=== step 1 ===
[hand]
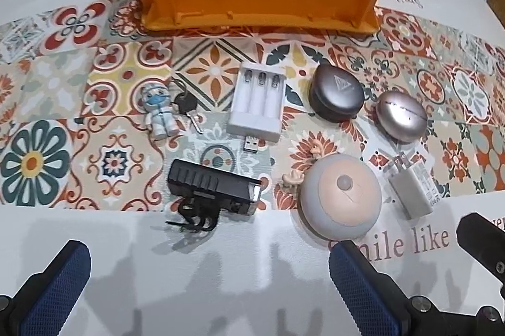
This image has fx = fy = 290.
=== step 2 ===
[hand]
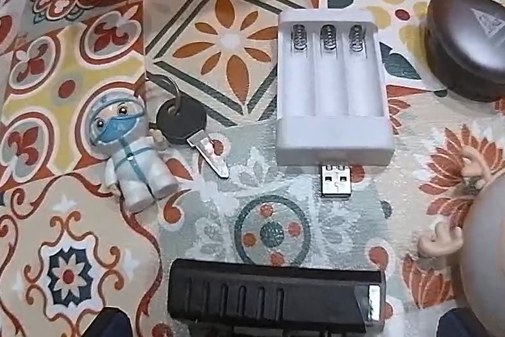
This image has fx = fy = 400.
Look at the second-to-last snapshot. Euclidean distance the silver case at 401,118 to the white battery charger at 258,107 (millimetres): 143
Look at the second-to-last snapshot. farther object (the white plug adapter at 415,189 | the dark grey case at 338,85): dark grey case
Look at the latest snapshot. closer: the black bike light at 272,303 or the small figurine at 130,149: black bike light
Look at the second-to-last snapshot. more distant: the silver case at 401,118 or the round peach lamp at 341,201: silver case
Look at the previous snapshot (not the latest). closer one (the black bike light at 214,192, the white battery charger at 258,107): black bike light
